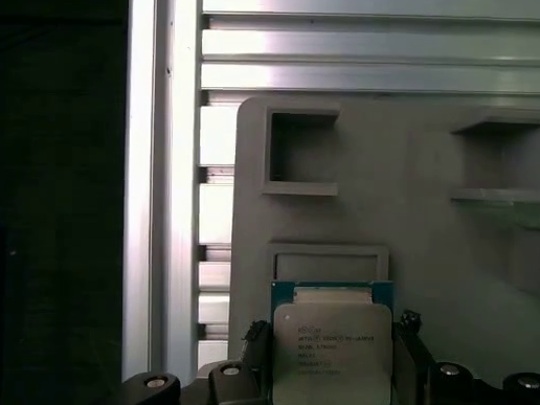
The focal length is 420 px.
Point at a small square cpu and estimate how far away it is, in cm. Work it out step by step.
Location: (333, 328)
Edges: (274, 346), (391, 346)
Size in the image = 391 - 274 = 117 px
Real size ~ 4.2 cm
Depth = focal length * real size / size in the image = 420 * 4.2 / 117 = 15.1 cm
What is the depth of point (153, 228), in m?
0.212
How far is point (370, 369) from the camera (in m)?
0.147
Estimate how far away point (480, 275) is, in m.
0.209
